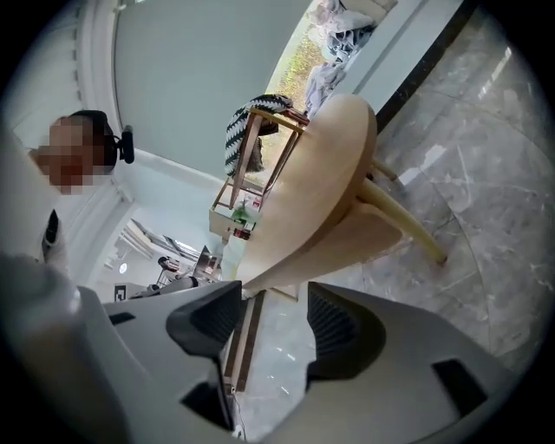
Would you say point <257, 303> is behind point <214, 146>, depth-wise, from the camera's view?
Yes.
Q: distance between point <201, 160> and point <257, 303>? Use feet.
5.7
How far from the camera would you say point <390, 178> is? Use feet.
1.6
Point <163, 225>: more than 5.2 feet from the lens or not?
Yes.
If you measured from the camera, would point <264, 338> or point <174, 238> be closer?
point <264, 338>
